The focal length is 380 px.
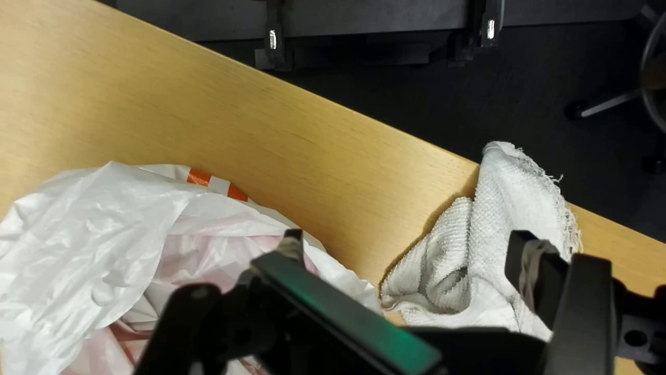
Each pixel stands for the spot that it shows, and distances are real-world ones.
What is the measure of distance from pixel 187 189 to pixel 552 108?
4.130 ft

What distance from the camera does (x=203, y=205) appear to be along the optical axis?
36.7cm

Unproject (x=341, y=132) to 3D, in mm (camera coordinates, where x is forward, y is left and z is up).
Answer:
(429, -7, 64)

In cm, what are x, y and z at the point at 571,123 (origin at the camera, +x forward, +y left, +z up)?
(125.3, -77.4, 21.6)

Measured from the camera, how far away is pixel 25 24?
40.8 cm

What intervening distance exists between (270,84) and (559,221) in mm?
363

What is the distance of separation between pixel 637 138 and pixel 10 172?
1603 millimetres

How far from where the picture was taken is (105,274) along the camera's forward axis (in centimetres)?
35.0

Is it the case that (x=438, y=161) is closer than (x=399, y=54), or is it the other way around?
(x=438, y=161)

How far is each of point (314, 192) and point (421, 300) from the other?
18.6cm

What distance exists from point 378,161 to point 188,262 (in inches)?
10.04

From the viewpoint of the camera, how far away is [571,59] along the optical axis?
1.210 meters

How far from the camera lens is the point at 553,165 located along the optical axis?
1285mm

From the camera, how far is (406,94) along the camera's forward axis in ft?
4.077

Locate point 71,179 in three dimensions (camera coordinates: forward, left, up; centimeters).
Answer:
(36.9, 25.4, 1.0)

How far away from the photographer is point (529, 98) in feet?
4.063

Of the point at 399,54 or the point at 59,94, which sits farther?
the point at 399,54

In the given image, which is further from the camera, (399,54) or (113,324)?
(399,54)

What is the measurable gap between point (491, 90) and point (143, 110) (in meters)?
1.108

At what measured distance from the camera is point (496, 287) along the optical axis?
1.374 feet

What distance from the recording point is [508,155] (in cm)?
44.3
